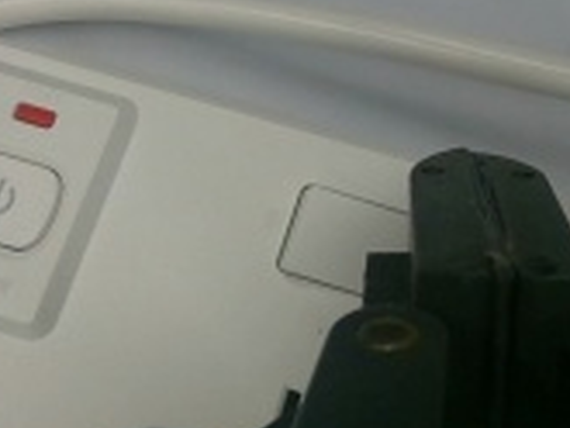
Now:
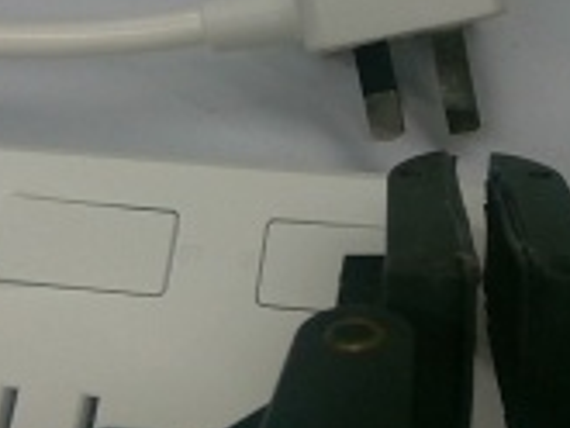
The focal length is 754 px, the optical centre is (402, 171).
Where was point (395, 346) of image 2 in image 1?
on the gripper
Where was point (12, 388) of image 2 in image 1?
out of view
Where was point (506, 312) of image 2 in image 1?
on the gripper
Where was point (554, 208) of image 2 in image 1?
on the gripper
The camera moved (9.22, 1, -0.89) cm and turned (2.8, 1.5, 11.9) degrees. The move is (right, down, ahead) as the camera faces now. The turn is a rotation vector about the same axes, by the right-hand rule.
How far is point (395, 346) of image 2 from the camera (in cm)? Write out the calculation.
Match in image 1: it moves with the camera, so can't triangulate
Depth ≈ 6.8 cm
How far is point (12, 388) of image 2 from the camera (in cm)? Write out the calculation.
Match in image 1: out of view, so can't triangulate
Depth ≈ 11.3 cm
